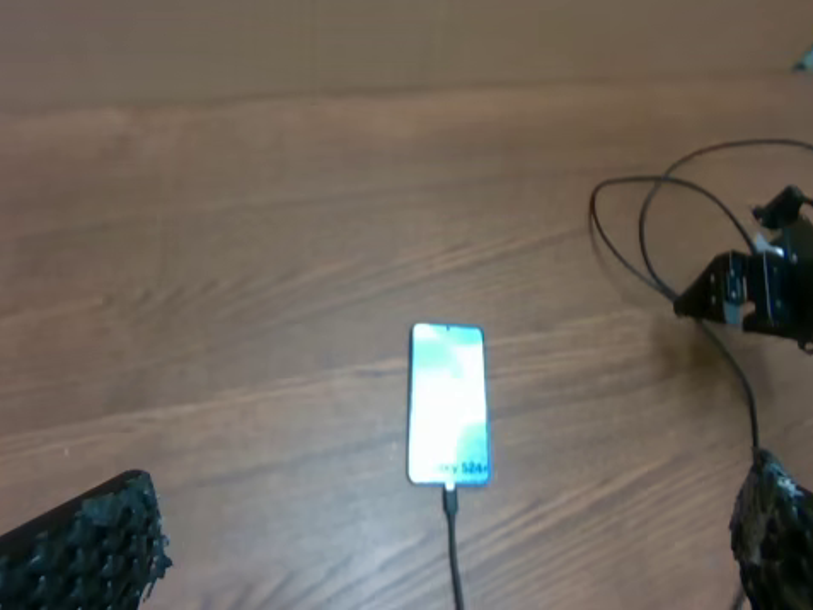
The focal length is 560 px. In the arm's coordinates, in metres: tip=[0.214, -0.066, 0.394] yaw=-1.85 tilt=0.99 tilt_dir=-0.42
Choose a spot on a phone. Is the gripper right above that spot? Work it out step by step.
Phone: pixel (450, 414)
Where the gripper would land: (320, 591)
Gap right in the image: about 0.105 m
Gap up in the image: about 0.151 m
Image right, in the arm's axes = (cos(yaw), sin(yaw)) = (cos(-1.85), sin(-1.85)) = (-0.276, -0.961)
Image up, in the arm's axes = (-sin(yaw), cos(yaw)) = (0.961, -0.276)
Move = gap right * image right + gap up * image up = 0.105 * (-0.276, -0.961) + 0.151 * (0.961, -0.276) = (0.116, -0.143) m
New position = tip + move = (0.214, -0.066) + (0.116, -0.143) = (0.330, -0.209) m
Distance to move = sqrt(0.116^2 + (-0.143)^2) = 0.184 m
Lined up (within 0.02 m)? 0.184 >= 0.02, so no
